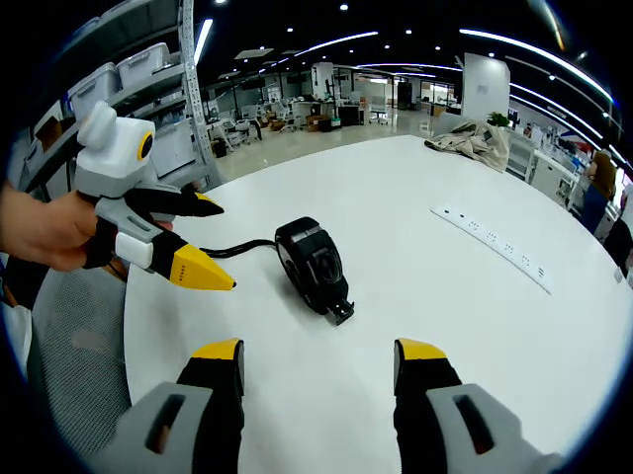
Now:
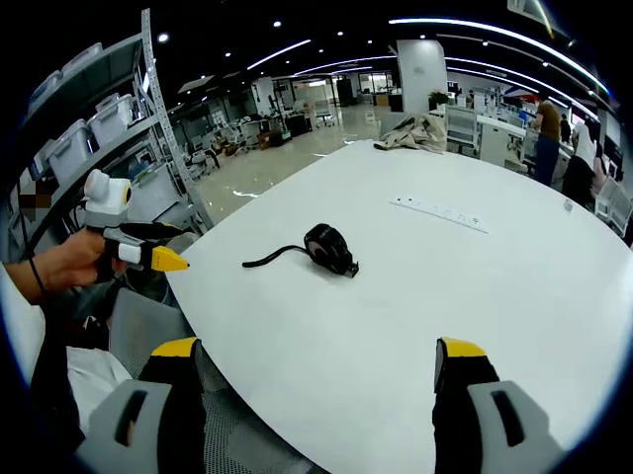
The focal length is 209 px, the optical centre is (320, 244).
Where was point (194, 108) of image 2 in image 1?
[250, 78]
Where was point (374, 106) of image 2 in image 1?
[430, 116]
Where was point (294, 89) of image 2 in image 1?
[354, 81]
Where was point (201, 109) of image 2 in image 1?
[257, 80]
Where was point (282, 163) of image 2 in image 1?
[325, 149]
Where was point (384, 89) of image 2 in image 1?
[443, 101]
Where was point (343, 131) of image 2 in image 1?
[395, 133]
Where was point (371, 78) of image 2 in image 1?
[433, 88]
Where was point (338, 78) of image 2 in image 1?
[400, 80]
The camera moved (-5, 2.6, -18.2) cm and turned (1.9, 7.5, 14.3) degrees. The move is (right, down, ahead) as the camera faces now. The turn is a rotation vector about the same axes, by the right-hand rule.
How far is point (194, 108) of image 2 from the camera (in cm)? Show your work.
Same point in image 1: (250, 78)
Lens distortion: too large to triangulate
Depth ≈ 442.0 cm
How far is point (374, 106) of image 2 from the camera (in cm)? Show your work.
Same point in image 1: (430, 116)
Lens distortion: too large to triangulate
Depth ≈ 522.6 cm
